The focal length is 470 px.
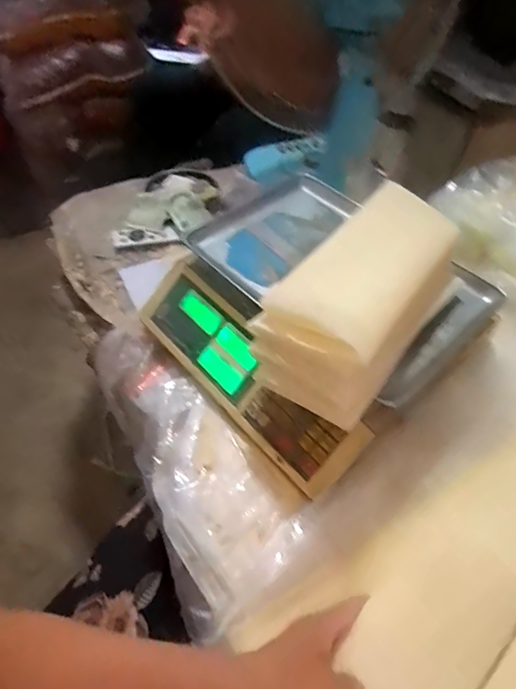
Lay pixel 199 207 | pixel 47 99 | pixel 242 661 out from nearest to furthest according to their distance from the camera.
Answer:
pixel 242 661
pixel 199 207
pixel 47 99

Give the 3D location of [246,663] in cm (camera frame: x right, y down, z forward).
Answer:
(-0.9, 24.1, 35.5)

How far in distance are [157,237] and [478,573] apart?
64.2 cm

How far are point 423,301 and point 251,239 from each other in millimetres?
240

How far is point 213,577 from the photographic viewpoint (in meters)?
0.461

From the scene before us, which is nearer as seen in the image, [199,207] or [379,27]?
[379,27]

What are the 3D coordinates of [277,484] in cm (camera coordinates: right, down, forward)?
(2.0, 14.8, 49.7)

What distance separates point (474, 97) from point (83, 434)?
1024 millimetres

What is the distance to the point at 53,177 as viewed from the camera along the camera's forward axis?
154.1 cm

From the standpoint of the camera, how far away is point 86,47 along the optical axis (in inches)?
55.78

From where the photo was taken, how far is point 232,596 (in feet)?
1.478

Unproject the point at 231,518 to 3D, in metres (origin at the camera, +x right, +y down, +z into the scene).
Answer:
(-0.027, 0.177, 0.480)

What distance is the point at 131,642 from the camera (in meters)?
0.346

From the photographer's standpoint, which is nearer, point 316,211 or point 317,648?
point 317,648

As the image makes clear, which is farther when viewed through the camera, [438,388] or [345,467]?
[438,388]

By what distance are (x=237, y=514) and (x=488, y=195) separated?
0.581 meters

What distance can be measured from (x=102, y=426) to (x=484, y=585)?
0.849m

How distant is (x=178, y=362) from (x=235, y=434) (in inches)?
4.98

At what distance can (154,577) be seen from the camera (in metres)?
0.507

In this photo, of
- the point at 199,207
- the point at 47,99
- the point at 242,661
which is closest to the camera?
the point at 242,661

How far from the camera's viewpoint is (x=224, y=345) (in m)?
0.562

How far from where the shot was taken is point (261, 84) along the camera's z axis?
3.271ft

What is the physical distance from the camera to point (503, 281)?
0.666 meters
